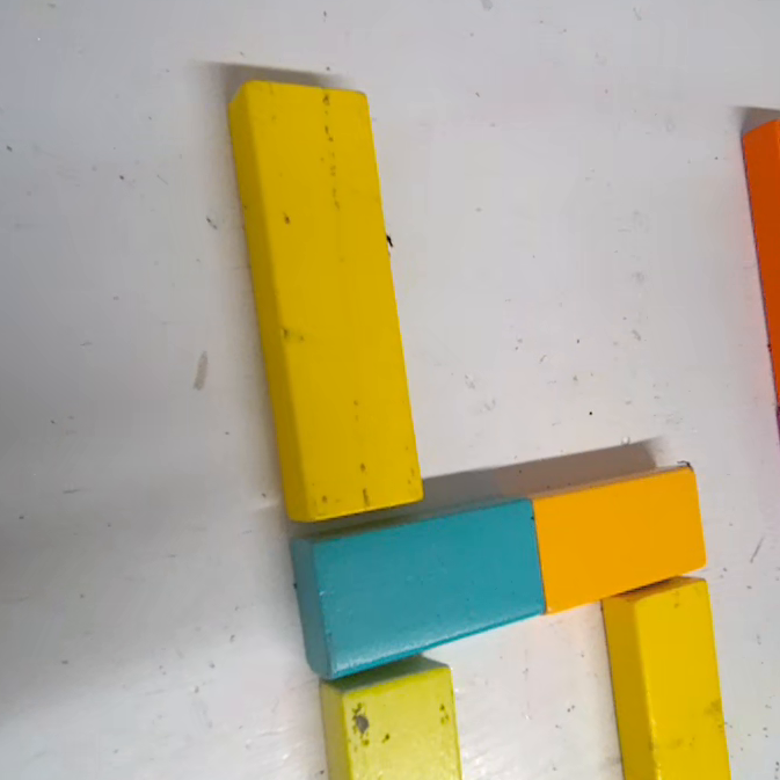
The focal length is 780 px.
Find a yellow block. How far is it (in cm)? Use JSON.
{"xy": [306, 170], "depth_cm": 17.3}
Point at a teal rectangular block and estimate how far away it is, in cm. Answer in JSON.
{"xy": [407, 585], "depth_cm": 18.1}
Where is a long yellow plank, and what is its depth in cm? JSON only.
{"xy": [654, 620], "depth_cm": 22.0}
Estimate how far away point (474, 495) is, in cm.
20.8
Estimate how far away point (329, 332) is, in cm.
17.5
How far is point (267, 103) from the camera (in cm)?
17.0
